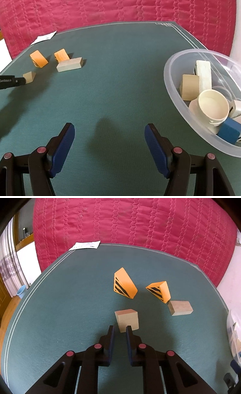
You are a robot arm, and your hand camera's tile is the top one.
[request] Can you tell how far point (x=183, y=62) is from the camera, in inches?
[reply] Depth: 8.2in.
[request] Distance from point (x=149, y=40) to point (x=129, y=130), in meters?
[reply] About 0.292m apart.
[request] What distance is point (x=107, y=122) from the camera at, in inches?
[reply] I'd say 6.5in.
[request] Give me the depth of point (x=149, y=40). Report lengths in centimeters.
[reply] 34.1cm, roughly.
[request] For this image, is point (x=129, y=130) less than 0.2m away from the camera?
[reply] yes
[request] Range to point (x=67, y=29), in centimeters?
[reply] 58.9cm, roughly.
